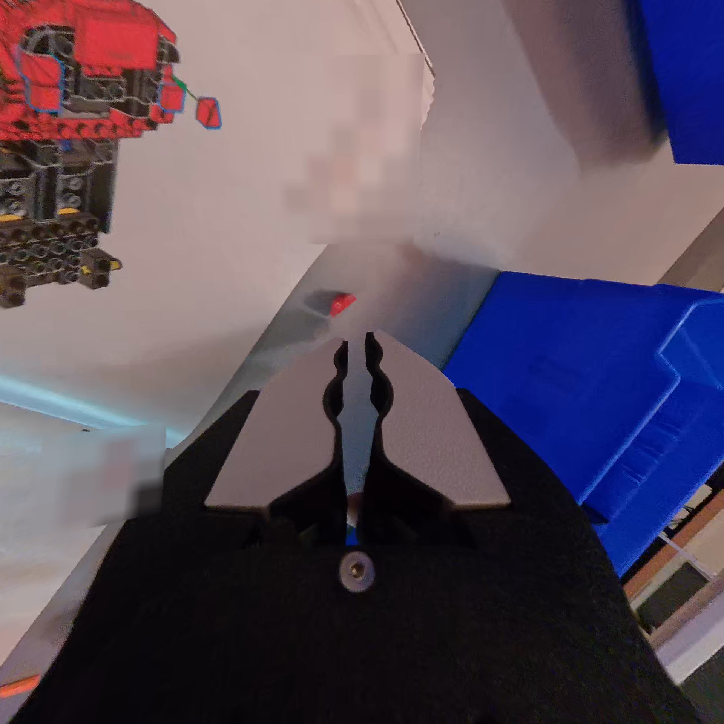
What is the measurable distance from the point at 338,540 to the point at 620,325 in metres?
0.180

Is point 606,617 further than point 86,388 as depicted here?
No

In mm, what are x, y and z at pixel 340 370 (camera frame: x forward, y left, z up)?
(106, 7, -3)

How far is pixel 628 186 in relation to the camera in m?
0.201

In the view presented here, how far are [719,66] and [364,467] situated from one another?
0.896 ft

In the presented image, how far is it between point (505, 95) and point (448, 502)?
0.176 meters

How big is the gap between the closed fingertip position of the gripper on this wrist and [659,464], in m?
0.279

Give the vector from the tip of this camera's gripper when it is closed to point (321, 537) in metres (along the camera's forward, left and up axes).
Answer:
(0.005, 0.019, -0.096)

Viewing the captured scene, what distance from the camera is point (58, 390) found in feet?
0.366

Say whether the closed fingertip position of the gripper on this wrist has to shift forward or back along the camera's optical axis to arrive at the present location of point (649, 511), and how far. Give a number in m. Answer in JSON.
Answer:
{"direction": "forward", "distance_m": 0.101}

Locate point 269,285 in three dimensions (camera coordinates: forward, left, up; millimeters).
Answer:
(131, 40, 33)

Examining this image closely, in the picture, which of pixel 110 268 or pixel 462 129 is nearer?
pixel 110 268

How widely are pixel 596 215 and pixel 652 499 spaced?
0.226 metres

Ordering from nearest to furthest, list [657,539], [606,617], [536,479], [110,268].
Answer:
[606,617], [536,479], [110,268], [657,539]

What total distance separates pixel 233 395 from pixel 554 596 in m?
0.140

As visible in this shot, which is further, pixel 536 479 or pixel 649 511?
pixel 649 511

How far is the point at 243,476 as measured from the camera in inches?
2.72

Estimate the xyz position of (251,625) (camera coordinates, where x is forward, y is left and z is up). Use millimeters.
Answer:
(44, 16, -38)

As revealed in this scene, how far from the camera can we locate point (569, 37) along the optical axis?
13.9cm

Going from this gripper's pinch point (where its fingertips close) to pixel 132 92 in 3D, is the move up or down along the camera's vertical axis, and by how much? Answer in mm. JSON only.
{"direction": "up", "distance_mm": 68}

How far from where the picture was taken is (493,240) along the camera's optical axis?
0.174 m

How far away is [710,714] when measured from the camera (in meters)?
0.277

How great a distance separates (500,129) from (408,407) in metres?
0.147

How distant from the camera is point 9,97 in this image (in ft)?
0.255

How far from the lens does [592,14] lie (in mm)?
138

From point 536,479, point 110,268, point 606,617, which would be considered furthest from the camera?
point 110,268

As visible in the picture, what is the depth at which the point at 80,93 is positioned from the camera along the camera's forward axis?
3.28 inches
